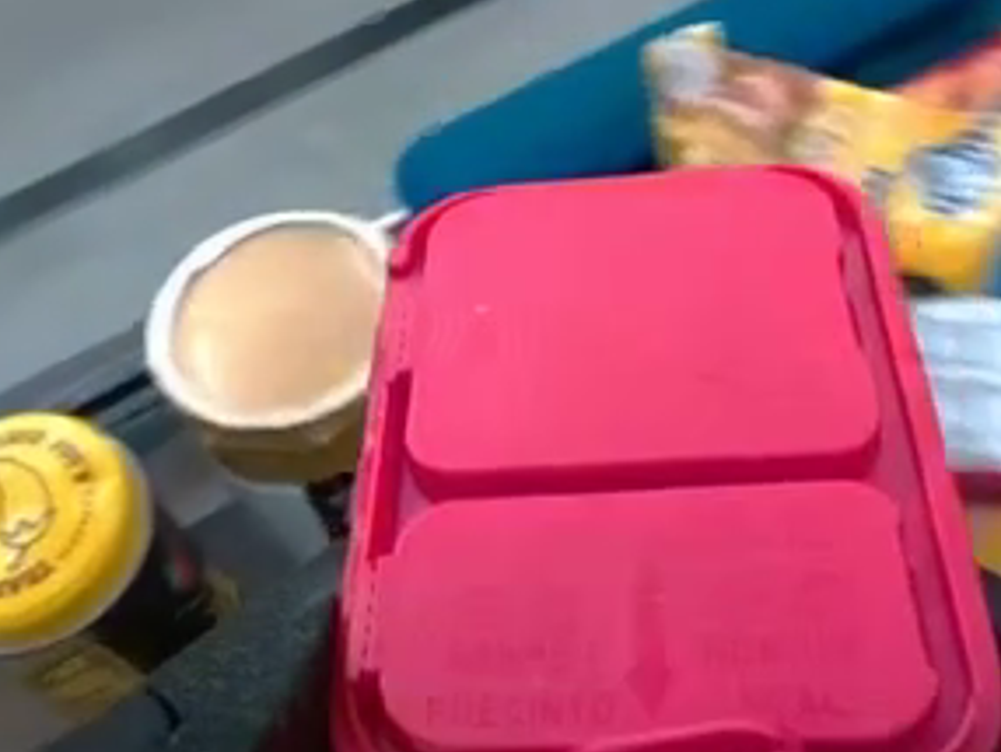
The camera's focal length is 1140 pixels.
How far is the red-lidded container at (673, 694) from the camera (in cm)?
8.3
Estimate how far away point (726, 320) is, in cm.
9.8
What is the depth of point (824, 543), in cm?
8.2
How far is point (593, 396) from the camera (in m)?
0.093
